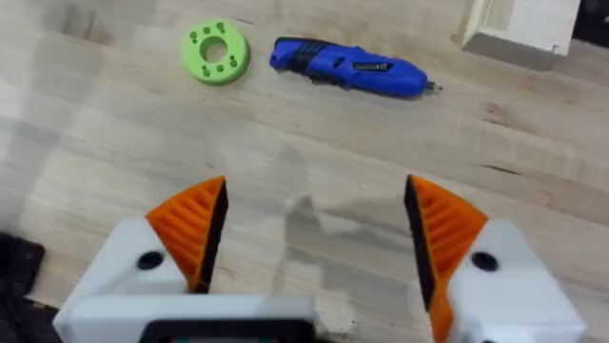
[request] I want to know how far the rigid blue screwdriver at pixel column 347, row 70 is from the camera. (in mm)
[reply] 440 mm
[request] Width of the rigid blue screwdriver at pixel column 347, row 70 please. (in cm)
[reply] 5.1 cm
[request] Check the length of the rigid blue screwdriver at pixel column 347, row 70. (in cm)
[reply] 22.1 cm
